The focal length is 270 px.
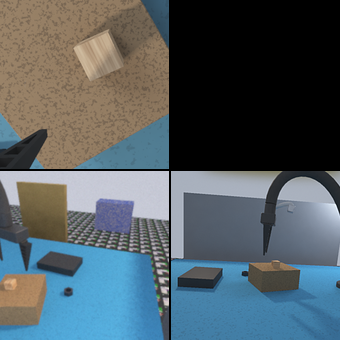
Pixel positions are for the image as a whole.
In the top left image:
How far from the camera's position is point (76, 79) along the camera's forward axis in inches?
8.46

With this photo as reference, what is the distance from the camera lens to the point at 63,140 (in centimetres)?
23.2

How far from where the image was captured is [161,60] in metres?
0.202

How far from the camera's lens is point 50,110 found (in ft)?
0.738

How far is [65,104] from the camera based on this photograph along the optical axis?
22.2 centimetres

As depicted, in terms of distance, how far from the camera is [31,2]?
0.202 meters

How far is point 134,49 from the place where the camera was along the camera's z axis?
0.202m

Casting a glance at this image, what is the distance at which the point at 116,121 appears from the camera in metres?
0.221
